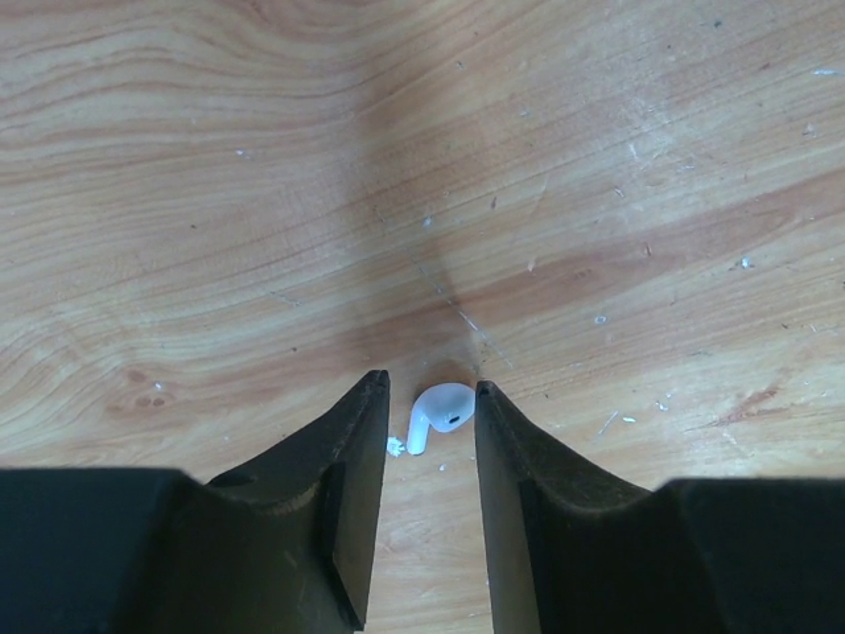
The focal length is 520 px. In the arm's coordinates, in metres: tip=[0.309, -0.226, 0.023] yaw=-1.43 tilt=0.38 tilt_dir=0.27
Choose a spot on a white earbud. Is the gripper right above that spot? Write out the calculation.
White earbud: pixel (444, 406)
Spot straight below the gripper: (430, 367)
Gap right in the picture ≈ 0.004 m
Gap up in the picture ≈ -0.013 m
Picture right, in the arm's axes = (cos(yaw), sin(yaw)) = (cos(-1.43), sin(-1.43)) = (0.140, -0.990)
Picture up, in the arm's axes = (-sin(yaw), cos(yaw)) = (0.990, 0.140)
Move = gap right × picture right + gap up × picture up = 0.004 × (0.140, -0.990) + (-0.013) × (0.990, 0.140) = (-0.012, -0.006) m
Target = tip + move = (0.309, -0.226) + (-0.012, -0.006) = (0.297, -0.232) m
Length of the move = √((-0.012)² + (-0.006)²) = 0.013 m
Lined up (within 0.02 m)? 0.013 < 0.02, so yes
